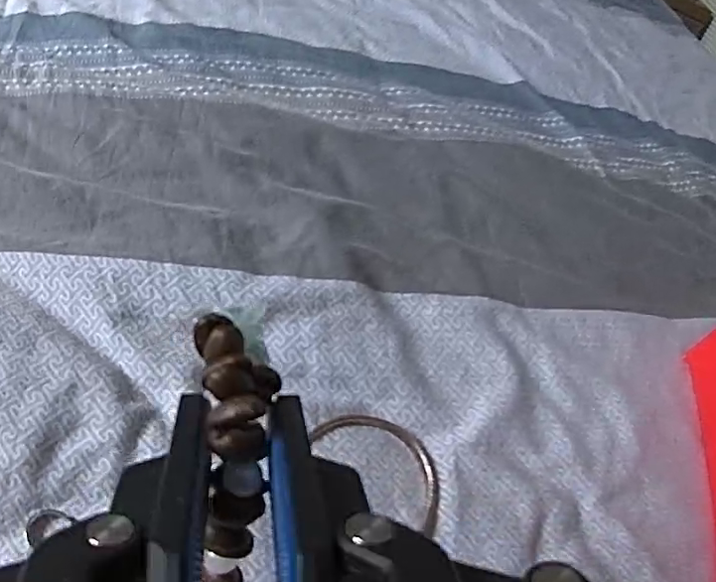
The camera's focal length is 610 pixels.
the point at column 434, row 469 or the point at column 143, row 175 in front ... The point at column 434, row 469
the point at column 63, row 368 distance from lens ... 243 millimeters
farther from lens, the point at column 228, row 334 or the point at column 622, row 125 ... The point at column 622, row 125
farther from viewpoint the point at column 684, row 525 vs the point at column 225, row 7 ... The point at column 225, row 7
